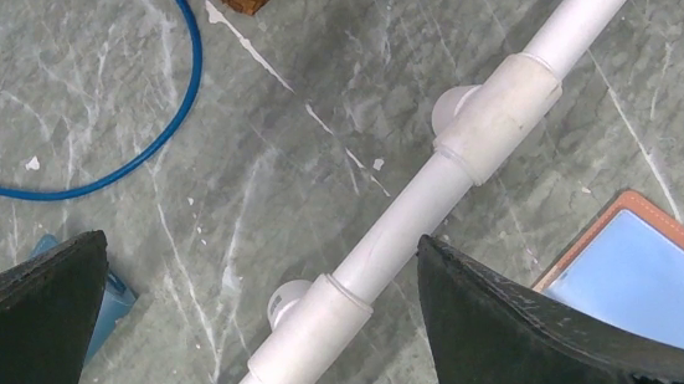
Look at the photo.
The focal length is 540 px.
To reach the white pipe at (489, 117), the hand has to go right.
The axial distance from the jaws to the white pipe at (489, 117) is 0.111 m.
